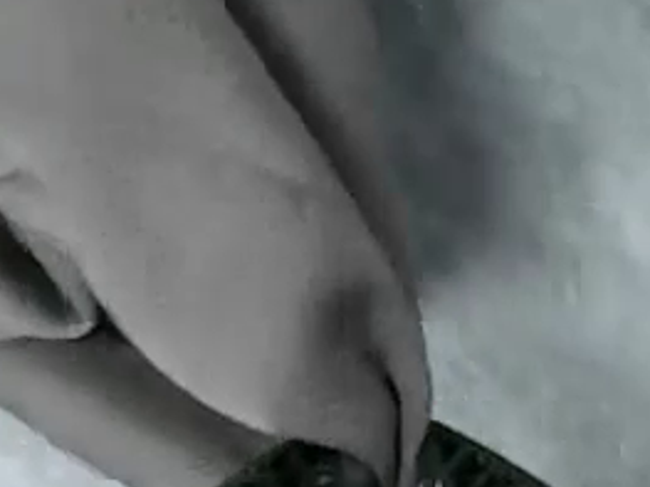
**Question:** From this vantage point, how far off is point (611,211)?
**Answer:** 0.205 m

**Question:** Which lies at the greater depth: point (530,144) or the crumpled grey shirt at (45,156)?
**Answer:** Point (530,144)

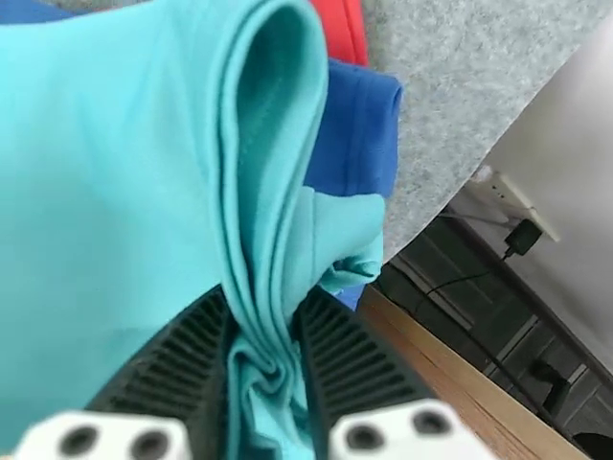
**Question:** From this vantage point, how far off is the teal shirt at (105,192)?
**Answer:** 0.154 m

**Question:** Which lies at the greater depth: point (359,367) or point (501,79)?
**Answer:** Point (501,79)

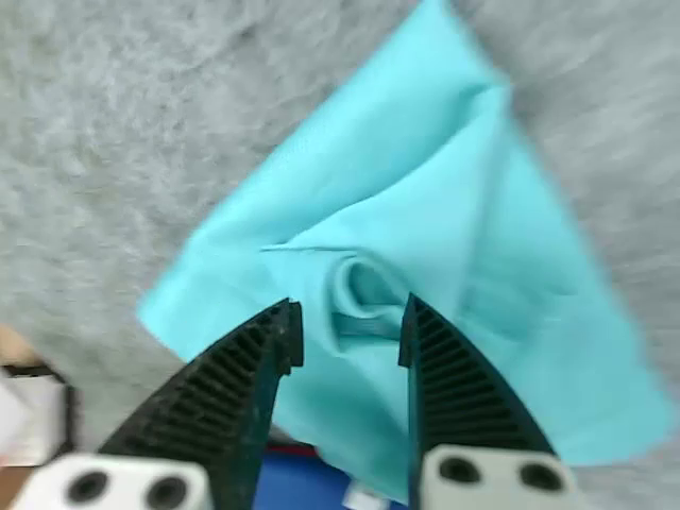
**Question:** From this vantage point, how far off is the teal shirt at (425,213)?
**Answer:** 0.151 m

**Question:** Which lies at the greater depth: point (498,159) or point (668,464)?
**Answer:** Point (668,464)

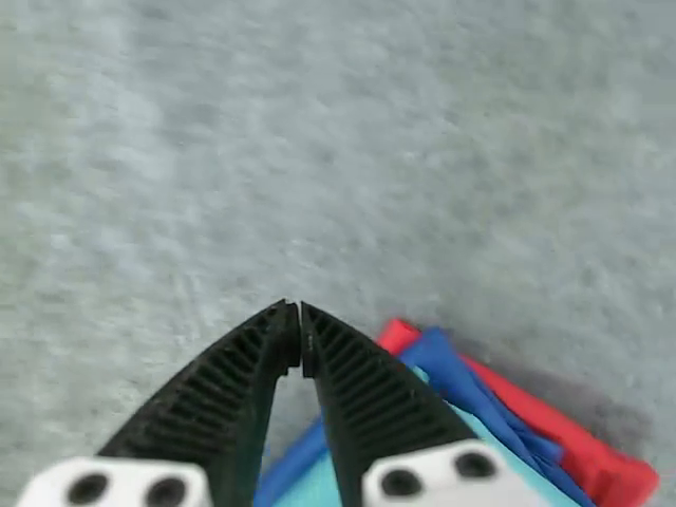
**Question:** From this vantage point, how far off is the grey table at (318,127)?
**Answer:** 0.225 m

